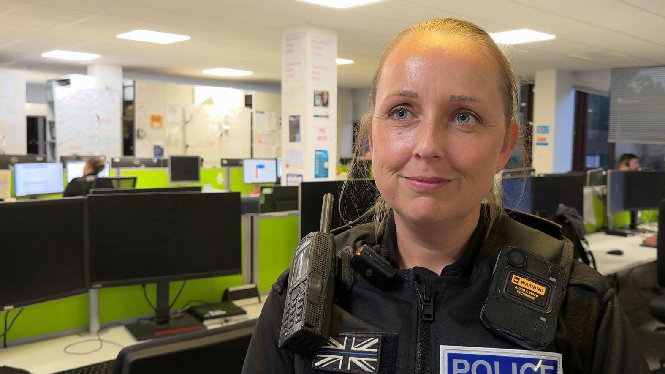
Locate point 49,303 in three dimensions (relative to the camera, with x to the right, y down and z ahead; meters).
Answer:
(-1.06, 0.44, 2.19)

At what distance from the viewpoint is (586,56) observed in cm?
802

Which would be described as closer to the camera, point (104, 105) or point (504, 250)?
point (504, 250)

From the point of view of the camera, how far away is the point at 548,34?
20.8ft

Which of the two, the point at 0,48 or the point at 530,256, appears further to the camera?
the point at 0,48

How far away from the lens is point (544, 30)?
6.02 meters

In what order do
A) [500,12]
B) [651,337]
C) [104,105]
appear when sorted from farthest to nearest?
[104,105], [500,12], [651,337]

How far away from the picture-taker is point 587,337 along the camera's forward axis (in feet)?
2.57

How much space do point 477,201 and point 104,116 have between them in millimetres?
10161

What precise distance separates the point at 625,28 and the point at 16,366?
20.2 ft

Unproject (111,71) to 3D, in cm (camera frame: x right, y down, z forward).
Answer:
(-386, -202, 1022)

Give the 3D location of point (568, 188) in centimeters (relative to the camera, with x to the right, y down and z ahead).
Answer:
(177, 1, 420)

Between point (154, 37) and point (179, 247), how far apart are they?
5555mm

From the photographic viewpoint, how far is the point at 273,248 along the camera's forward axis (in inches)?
112

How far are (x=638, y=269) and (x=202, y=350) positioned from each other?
6092 mm

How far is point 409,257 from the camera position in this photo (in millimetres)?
914

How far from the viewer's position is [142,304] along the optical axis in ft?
7.93

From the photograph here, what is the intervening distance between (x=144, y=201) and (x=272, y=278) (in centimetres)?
85

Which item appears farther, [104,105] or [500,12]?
[104,105]

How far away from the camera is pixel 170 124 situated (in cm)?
1066

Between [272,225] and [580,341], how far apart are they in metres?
2.17

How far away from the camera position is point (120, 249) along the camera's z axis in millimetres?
2184

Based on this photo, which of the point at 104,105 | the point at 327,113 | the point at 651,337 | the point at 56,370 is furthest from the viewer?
the point at 104,105
